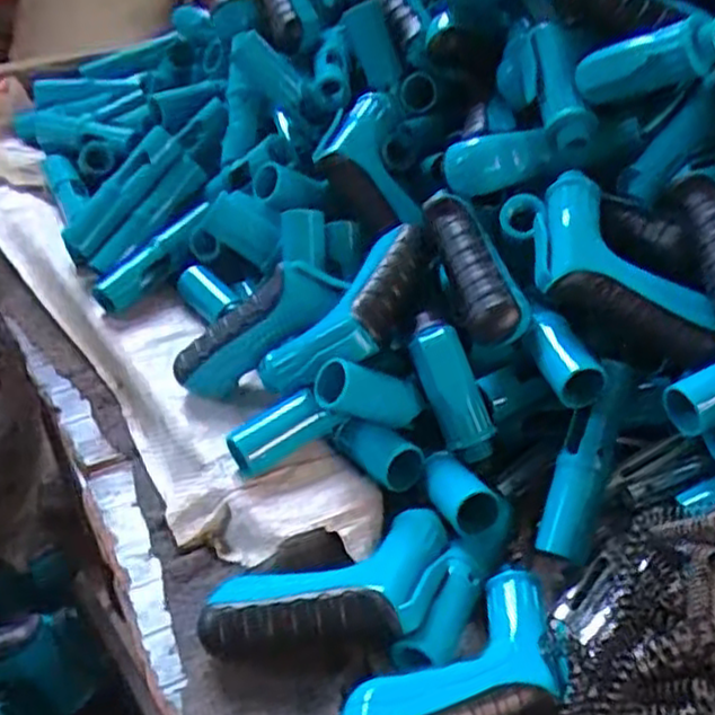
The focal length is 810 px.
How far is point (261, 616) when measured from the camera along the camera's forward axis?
1.366 feet

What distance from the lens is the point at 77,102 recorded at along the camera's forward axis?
35.50 inches

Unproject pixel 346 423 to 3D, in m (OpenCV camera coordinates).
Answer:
(-0.007, 0.041, 0.502)

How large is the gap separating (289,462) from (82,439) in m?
0.17

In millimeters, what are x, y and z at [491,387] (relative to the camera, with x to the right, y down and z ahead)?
(84, 19, 506)

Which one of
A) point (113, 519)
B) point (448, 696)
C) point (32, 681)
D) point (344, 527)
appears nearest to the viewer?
point (448, 696)

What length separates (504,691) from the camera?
38.4cm

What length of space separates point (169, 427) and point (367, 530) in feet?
0.55

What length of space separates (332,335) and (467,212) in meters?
0.12

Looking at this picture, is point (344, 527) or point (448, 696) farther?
point (344, 527)

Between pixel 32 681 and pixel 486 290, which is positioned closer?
pixel 486 290

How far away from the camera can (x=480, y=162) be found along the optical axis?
51.2cm

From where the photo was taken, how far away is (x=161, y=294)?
0.64 m

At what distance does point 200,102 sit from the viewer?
0.73 m

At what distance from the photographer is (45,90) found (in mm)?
927

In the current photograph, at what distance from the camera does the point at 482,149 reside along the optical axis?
0.51 meters

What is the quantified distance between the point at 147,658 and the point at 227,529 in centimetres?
8.2

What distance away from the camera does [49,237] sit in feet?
2.48

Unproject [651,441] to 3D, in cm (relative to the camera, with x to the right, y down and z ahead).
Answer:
(18.1, 5.2, 49.0)

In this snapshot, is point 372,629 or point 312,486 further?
point 312,486

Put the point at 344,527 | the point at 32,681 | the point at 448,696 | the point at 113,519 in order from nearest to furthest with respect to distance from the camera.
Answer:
the point at 448,696 < the point at 344,527 < the point at 113,519 < the point at 32,681

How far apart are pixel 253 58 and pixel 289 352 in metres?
0.29

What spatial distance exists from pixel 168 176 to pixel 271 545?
343 millimetres
